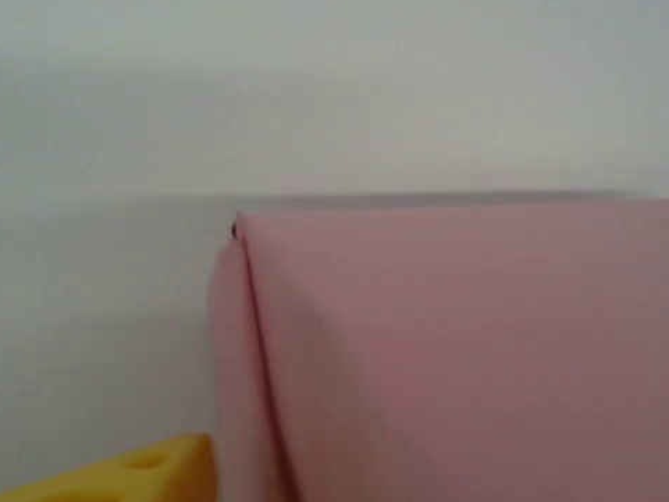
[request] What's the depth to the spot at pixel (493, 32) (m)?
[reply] Around 0.228 m.
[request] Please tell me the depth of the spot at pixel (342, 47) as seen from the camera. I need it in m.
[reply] Roughly 0.204 m.
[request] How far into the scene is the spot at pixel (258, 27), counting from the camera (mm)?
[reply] About 200 mm.
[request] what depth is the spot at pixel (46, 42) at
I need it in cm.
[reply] Close to 17.7 cm.
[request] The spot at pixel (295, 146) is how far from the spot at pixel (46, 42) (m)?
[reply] Around 0.084 m, point to point.
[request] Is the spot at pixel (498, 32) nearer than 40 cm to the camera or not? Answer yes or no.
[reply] Yes.
